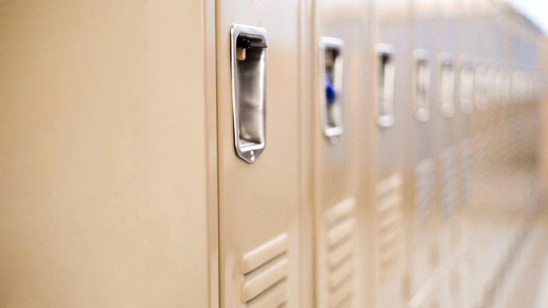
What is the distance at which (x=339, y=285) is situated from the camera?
163 cm

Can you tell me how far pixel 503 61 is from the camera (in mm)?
5191

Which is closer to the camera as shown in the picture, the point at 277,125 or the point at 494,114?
the point at 277,125

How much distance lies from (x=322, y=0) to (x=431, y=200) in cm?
144

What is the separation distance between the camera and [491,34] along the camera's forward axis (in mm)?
4402

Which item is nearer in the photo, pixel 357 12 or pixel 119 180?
pixel 119 180

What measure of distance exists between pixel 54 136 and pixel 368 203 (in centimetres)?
107

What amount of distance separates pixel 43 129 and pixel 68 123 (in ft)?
0.24

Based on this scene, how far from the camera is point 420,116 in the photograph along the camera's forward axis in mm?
2445

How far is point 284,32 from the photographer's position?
123cm

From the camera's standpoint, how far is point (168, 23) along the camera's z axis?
0.92 meters

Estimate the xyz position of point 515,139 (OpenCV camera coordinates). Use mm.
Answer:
(2388, -139, 5785)

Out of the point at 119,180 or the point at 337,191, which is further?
the point at 337,191

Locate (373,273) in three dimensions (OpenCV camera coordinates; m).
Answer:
(0.33, 0.39, 1.91)

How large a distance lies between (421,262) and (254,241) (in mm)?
1541

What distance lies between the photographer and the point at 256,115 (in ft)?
3.62

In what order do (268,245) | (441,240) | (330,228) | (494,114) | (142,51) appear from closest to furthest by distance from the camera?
(142,51)
(268,245)
(330,228)
(441,240)
(494,114)

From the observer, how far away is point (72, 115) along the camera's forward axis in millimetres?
1022

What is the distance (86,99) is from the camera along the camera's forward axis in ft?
3.28

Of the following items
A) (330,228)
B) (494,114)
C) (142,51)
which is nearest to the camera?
(142,51)

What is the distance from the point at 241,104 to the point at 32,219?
444 mm

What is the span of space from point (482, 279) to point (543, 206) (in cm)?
404

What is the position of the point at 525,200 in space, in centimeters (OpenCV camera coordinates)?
(277, 51, 643)
